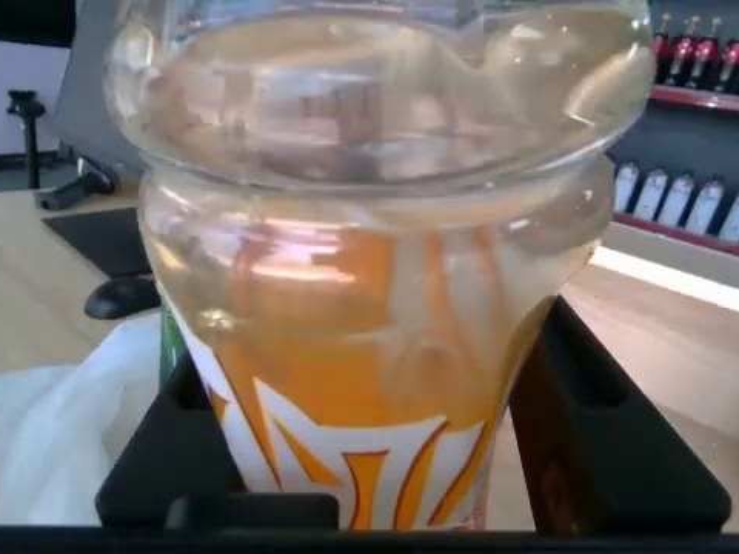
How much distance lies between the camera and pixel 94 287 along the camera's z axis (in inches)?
22.35

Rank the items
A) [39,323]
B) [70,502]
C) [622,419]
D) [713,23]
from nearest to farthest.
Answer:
[622,419], [70,502], [39,323], [713,23]

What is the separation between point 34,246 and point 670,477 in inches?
28.79

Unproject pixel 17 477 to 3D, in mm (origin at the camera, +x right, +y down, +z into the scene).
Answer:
(-192, 110, 269)

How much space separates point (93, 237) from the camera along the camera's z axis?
2.208 ft

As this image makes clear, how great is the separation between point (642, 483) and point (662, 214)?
6.309 ft

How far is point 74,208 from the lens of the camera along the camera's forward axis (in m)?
0.777

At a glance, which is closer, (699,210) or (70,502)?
(70,502)

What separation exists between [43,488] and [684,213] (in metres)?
1.899

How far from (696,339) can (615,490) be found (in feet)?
1.768

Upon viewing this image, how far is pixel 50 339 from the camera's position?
1.544 ft

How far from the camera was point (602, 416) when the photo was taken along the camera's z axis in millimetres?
76

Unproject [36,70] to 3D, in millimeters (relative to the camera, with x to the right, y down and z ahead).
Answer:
(-673, -419, 995)

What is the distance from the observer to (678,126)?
176.4cm

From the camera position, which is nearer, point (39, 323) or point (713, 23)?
point (39, 323)

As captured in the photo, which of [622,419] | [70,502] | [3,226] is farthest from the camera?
[3,226]

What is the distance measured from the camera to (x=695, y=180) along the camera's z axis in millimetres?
1783

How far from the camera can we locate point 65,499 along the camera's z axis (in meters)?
0.283

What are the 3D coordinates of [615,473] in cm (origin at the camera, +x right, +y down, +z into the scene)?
(3.2, 2.6, 6.7)

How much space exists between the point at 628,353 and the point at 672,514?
0.553 metres

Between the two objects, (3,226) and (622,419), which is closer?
(622,419)

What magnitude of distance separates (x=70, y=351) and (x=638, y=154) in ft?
6.357

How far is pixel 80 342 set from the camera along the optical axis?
0.475 m
